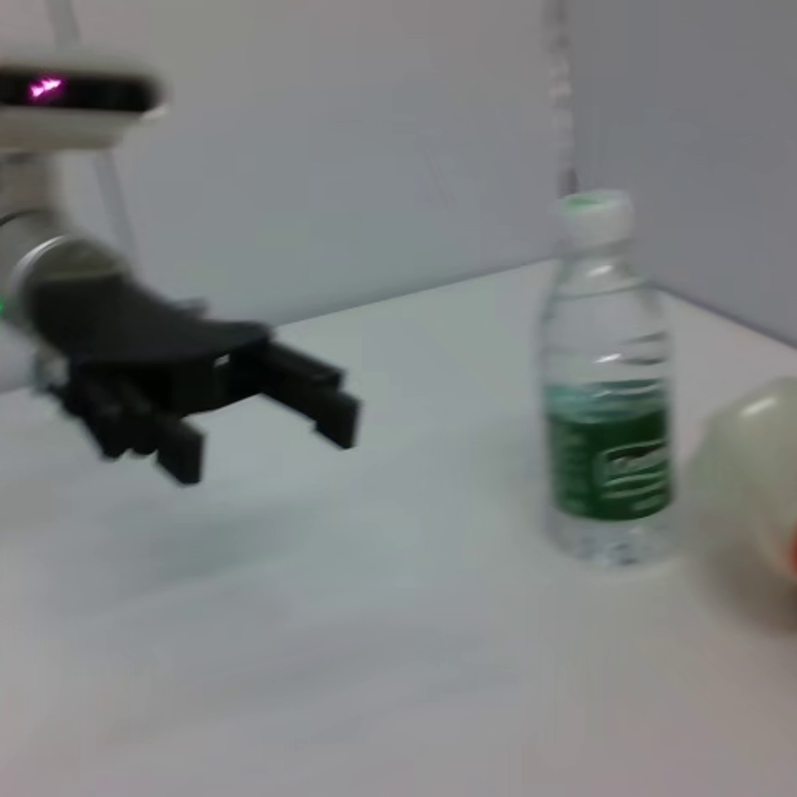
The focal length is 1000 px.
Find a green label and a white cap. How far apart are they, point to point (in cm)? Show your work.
Green label: pixel (610, 465), depth ≈ 46.5 cm
White cap: pixel (598, 216), depth ≈ 43.0 cm
Gap in the image plane ≈ 10.9 cm
Depth gap = 46.5 - 43.0 = 3.5 cm
Total distance = √(gap in the image plane² + depth gap²) = √(10.9² + 3.5²) = 11.4 cm
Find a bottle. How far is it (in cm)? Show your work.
Location: (605, 341)
Opposite edges: (600, 191), (610, 564)
Size in pixels = √((610 - 600)² + (564 - 191)²) = 373 px
Actual size ≈ 17.9 cm
Distance = focal length × actual size / size in pixels = 1000 × 17.9 / 373 = 48.0 cm
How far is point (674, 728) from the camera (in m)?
0.39
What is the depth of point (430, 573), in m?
0.51
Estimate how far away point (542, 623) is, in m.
0.46
